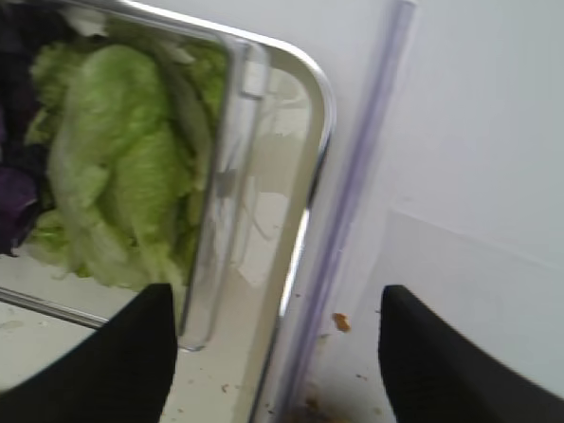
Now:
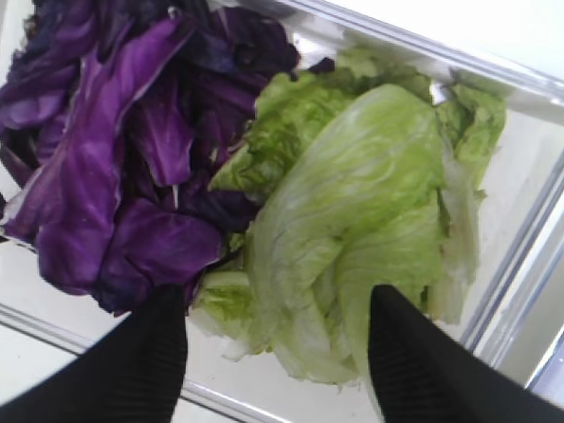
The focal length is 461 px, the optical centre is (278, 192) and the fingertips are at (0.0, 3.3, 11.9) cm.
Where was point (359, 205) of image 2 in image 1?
[104, 135]
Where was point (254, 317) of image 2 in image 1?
[69, 242]
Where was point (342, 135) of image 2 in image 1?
[82, 84]
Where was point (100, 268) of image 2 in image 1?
out of view
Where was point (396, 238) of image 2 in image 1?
[141, 159]
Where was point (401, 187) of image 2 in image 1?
[133, 119]
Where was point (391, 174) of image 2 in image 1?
[120, 108]
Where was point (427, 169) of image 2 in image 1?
[153, 105]
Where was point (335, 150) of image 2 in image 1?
[79, 96]
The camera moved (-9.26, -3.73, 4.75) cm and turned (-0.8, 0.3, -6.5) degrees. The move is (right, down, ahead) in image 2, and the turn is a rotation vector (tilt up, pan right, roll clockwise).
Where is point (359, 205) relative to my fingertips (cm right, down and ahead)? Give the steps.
In image 1: (104, 135)
Lens distortion: small
Corrected for the turn = (104, 135) rotated by (0.8, -0.3, 6.5) degrees = (109, 109)
Shift in x = 109 − 359 = -250 px
Pixels from centre = 109 − 278 = -169 px
Depth = (focal length × move right − pixels from centre × move ahead) ÷ shift = (461 × (-9.26) − (-169) × 4.75) ÷ (-250) = (-4268.86 − (-802.75)) ÷ (-250) = -3466.11 ÷ (-250) = 13.9 cm
Right of the camera = (x − centre x) × depth ÷ focal length = (359 − 278) × 13.9 ÷ 461 = 2.4 cm
Down from the camera = (y − centre y) × depth ÷ focal length = (205 − 192) × 13.9 ÷ 461 = 0.4 cm
From the fingertips = (right, down, depth) − fingertips = (2.4, 0.4, 13.9) − (0.0, 3.3, 11.9) = (2.4, -2.9, 2.0) cm
Between the fingers? no
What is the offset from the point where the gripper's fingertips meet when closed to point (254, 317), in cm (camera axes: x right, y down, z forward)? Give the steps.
In image 1: (69, 242)
Lens distortion: small
Corrected for the turn = (69, 242) rotated by (0.8, -0.3, 6.5) degrees = (62, 211)
Shift in x = 62 − 254 = -192 px
Pixels from centre = 62 − 278 = -216 px
Depth = (focal length × move right − pixels from centre × move ahead) ÷ shift = (461 × (-9.26) − (-216) × 4.75) ÷ (-192) = (-4268.86 − (-1026)) ÷ (-192) = -3242.86 ÷ (-192) = 16.9 cm
Right of the camera = (x − centre x) × depth ÷ focal length = (254 − 278) × 16.9 ÷ 461 = -0.9 cm
Down from the camera = (y − centre y) × depth ÷ focal length = (317 − 192) × 16.9 ÷ 461 = 4.6 cm
From the fingertips = (right, down, depth) − fingertips = (-0.9, 4.6, 16.9) − (0.0, 3.3, 11.9) = (-0.9, 1.3, 5.0) cm
Between the fingers? no
